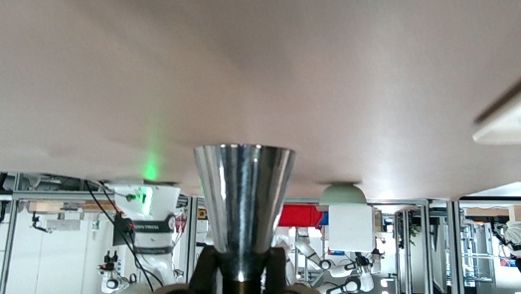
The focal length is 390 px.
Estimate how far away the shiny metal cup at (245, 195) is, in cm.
14.6
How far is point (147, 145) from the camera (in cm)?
53.8
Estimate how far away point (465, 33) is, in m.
0.198
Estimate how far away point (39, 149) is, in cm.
59.3
